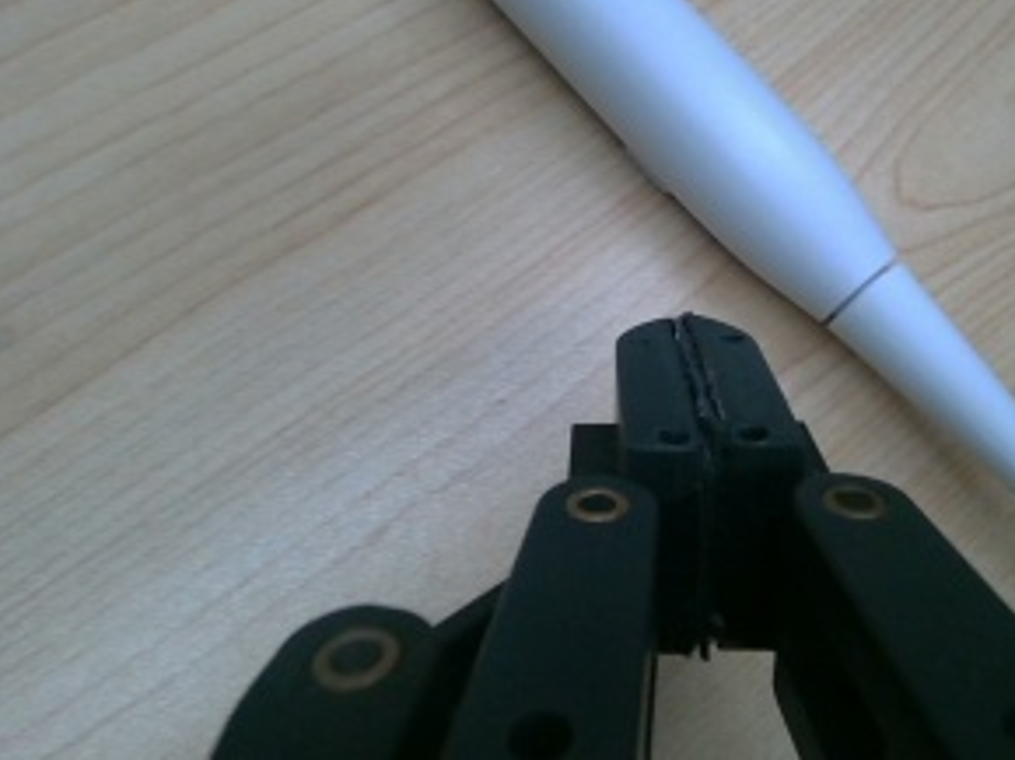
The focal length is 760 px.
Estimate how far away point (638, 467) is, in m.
0.08
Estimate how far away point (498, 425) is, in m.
0.12
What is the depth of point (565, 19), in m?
0.14
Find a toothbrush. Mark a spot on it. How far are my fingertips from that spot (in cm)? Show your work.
Where the fingertips would meet: pixel (663, 390), depth ≈ 11.4 cm
Toothbrush: pixel (715, 138), depth ≈ 12.9 cm
Ahead = object depth - fingertip depth = 12.9 - 11.4 = 1.5 cm
Right of the fingertips ≈ 1.0 cm
Down from the fingertips ≈ -4.2 cm
Distance = sqrt(ahead^2 + right^2 + down^2) = sqrt(1.5^2 + 1.0^2 + (-4.2)^2) = 4.6 cm
